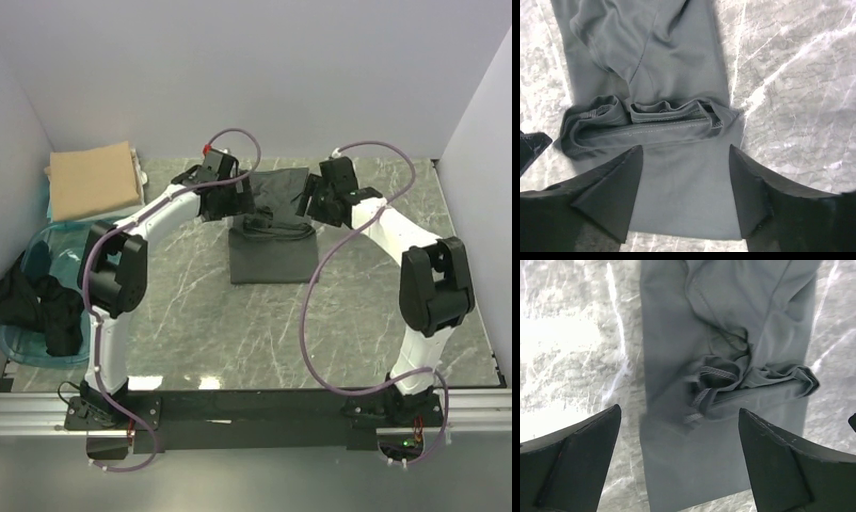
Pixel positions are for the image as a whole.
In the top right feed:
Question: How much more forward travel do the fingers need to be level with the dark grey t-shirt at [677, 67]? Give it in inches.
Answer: About 5in.

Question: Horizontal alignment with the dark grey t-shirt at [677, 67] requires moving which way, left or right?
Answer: Left.

